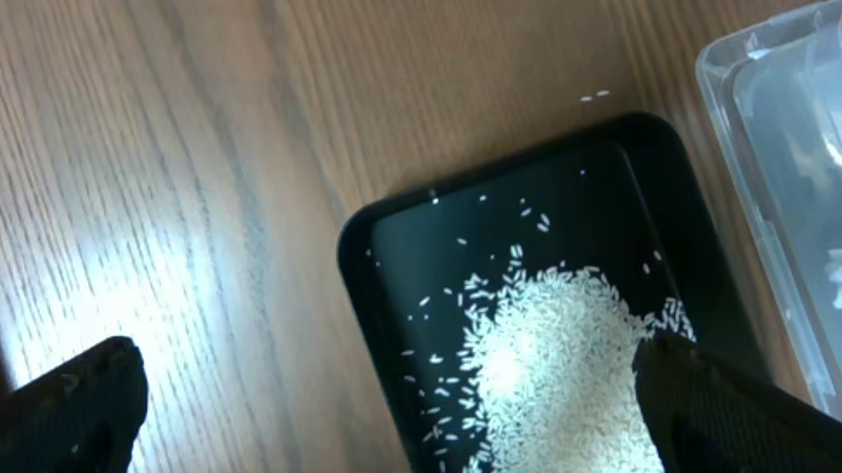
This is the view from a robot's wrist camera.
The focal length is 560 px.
Operator: State the lateral offset of the black tray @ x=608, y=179 with respect to the gripper tips. I need it in inches. Leave out the unit. Count right as positive.
Robot: 5.0
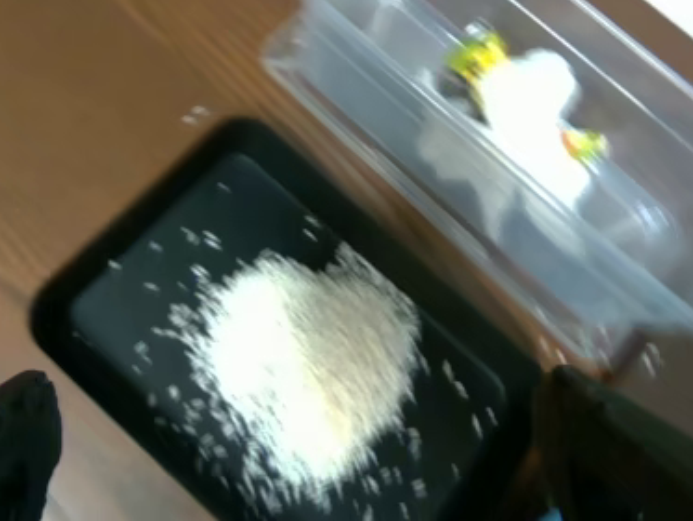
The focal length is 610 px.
Operator: State the lateral offset of the black tray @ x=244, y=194 with respect to the gripper tips. I need it in inches. Leave out the unit. Positive means right.
Robot: -1.3
